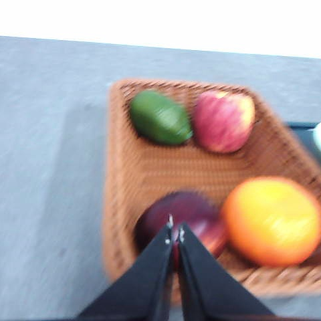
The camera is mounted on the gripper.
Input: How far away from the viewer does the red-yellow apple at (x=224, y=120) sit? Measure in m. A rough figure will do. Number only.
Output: 0.33
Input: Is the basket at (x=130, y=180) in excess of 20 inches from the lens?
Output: no
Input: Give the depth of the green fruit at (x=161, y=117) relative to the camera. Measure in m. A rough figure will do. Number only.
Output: 0.35
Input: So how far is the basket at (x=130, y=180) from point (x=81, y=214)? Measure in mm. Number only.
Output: 63
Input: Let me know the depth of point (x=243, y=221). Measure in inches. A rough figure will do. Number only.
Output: 9
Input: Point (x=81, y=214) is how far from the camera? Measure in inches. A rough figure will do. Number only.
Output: 12
